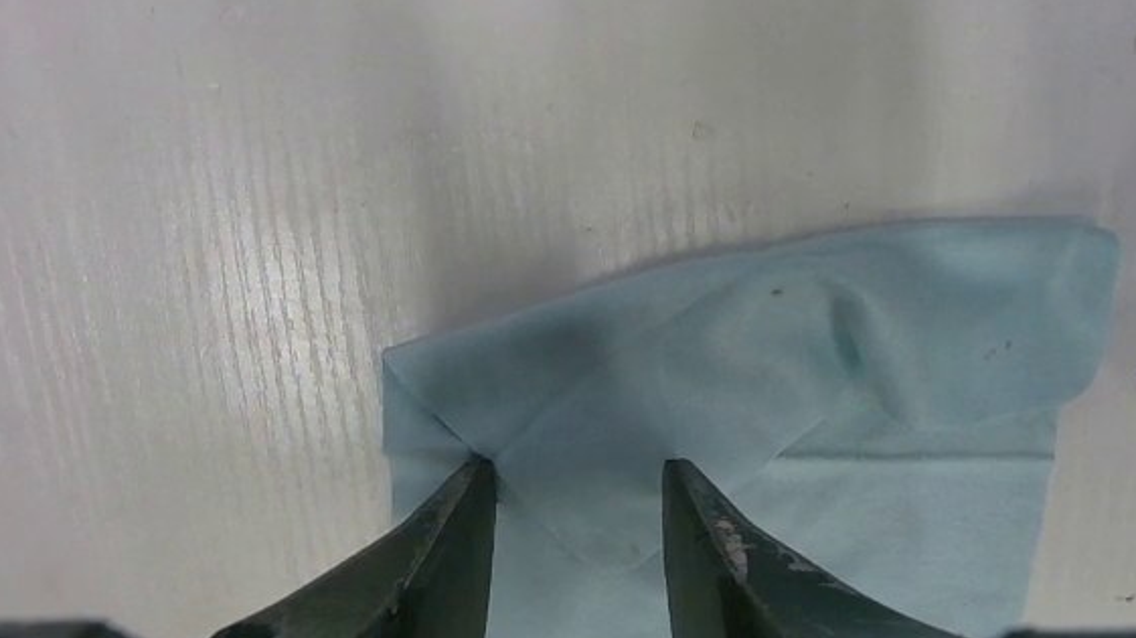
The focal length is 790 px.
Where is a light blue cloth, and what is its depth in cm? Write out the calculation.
Pixel: (865, 383)
Edges: (393, 483), (1054, 419)
Apparent size = √((1054 − 393)² + (483 − 419)²) = 664 px
Real size ≈ 13.4 cm
Distance from the camera = focal length × real size ÷ apparent size = 790 × 13.4 ÷ 664 = 15.9 cm
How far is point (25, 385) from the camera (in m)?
0.137
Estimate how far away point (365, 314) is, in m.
0.141
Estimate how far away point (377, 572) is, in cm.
9.3
